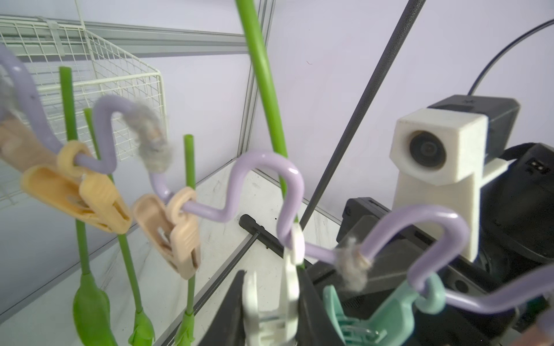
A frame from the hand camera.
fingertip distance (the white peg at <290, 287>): 2.3 centimetres
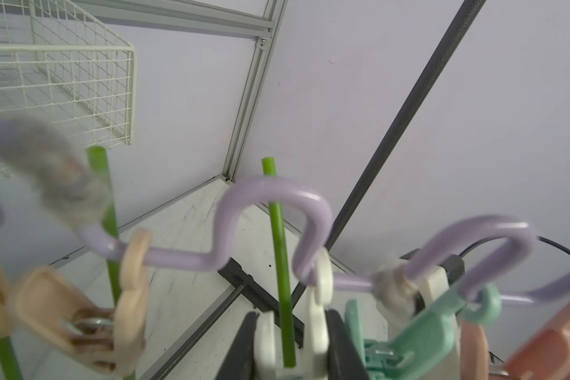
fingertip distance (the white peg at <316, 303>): 1.6 centimetres
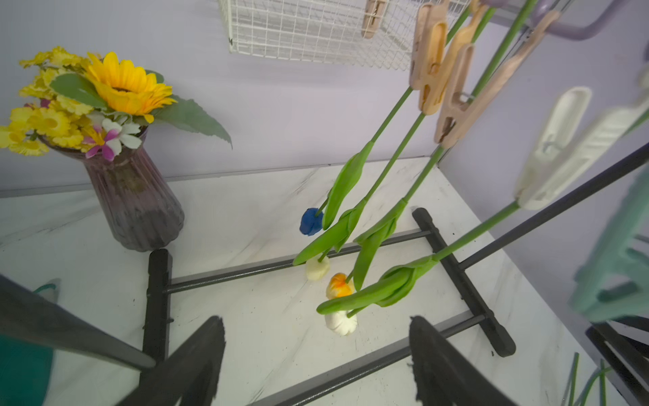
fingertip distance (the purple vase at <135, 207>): 34.9 centimetres
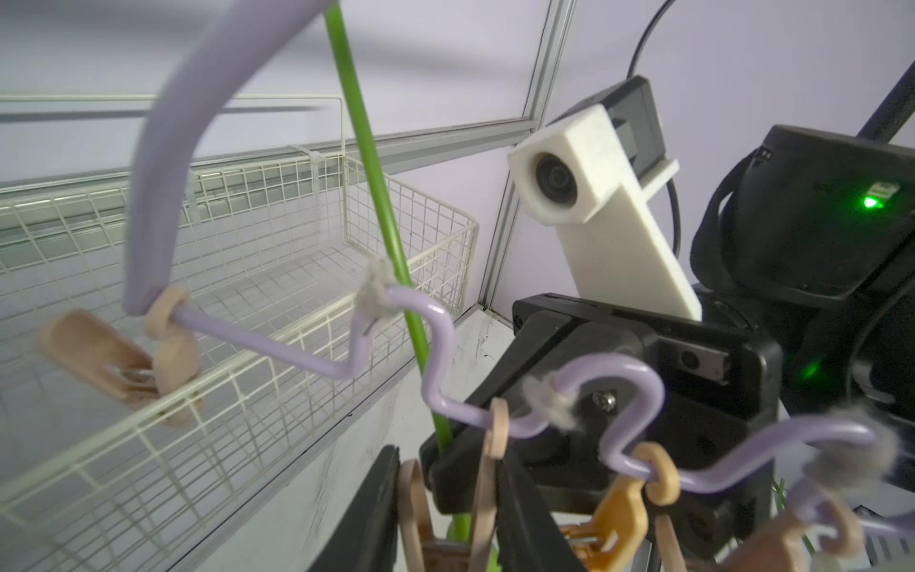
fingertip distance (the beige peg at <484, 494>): 1.8 centimetres
